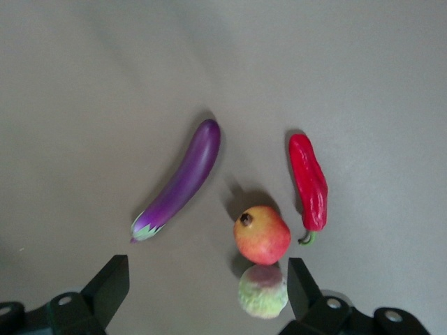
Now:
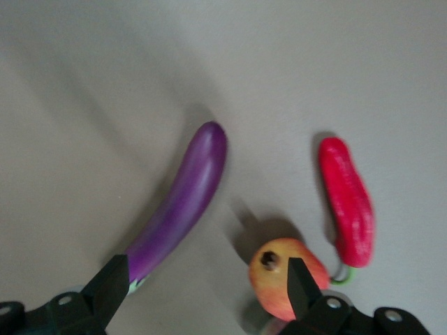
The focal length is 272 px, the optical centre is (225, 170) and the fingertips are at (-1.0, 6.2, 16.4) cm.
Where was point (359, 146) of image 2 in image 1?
[319, 140]
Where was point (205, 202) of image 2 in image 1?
[204, 176]
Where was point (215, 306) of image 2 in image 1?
[211, 253]
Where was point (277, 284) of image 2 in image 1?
[250, 235]
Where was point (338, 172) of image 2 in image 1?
[300, 160]
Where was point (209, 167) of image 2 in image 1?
[207, 151]
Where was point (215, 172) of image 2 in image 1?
[211, 155]
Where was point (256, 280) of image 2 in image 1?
[237, 232]
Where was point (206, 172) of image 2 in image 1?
[204, 155]
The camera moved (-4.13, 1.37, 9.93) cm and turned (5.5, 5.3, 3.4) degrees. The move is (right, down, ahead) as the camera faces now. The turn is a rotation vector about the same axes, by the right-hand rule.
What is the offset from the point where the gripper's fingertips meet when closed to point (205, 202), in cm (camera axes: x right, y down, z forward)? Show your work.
Same point in image 1: (204, 176)
Lens distortion: small
Corrected for the turn = (204, 176) rotated by (-5.5, -5.3, -3.4) degrees = (179, 205)
Disparity in x = 179 - 205 = -26 px
Pixels from centre = 179 - 225 = -46 px
Depth = (focal length · move right - pixels from centre · move ahead) / disparity = (272 · (-4.13) - (-46) · 9.93) / (-26) = (-1123.36 - (-456.78)) / (-26) = -666.58 / (-26) = 25.6 cm
Right of the camera = (x - centre x) · depth / focal length = (205 - 225) · 25.6 / 272 = -1.9 cm
Down from the camera = (y - centre y) · depth / focal length = (202 - 170) · 25.6 / 272 = 3.0 cm
From the fingertips = (right, down, depth) - fingertips = (-1.9, 3.0, 25.6) - (-1.0, 6.2, 16.4) = (-0.9, -3.2, 9.2) cm
Between the fingers? no
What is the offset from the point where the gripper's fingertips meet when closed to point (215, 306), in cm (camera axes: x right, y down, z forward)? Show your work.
Same point in image 1: (211, 253)
Lens distortion: small
Corrected for the turn = (211, 253) rotated by (-5.5, -5.3, -3.4) degrees = (191, 285)
Disparity in x = 191 - 215 = -24 px
Pixels from centre = 191 - 225 = -34 px
Depth = (focal length · move right - pixels from centre · move ahead) / disparity = (272 · (-4.13) - (-34) · 9.93) / (-24) = (-1123.36 - (-337.62)) / (-24) = -785.74 / (-24) = 32.7 cm
Right of the camera ≈ -1.2 cm
Down from the camera ≈ 16.6 cm
From the fingertips = (right, down, depth) - fingertips = (-1.2, 16.6, 32.7) - (-1.0, 6.2, 16.4) = (-0.2, 10.4, 16.3) cm
Between the fingers? no
